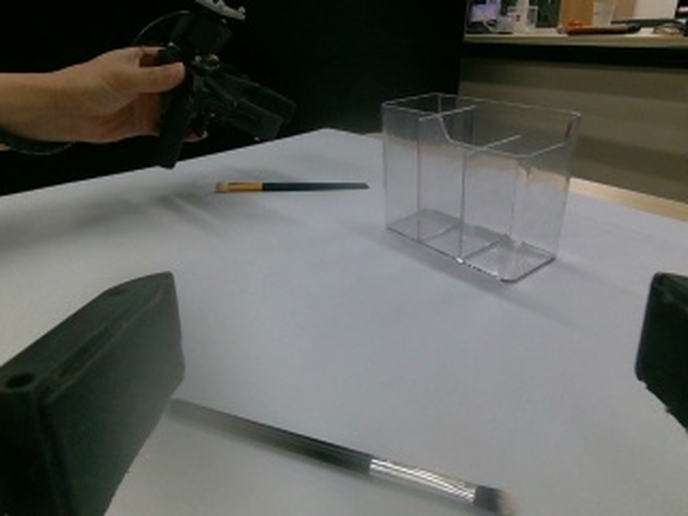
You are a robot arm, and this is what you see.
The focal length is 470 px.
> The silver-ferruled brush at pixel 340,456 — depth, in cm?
18.7 cm.
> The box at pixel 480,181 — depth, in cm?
29.2 cm.
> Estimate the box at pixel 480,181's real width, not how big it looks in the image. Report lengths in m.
0.134 m.
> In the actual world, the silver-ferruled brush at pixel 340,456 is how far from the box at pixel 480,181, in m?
0.184 m.
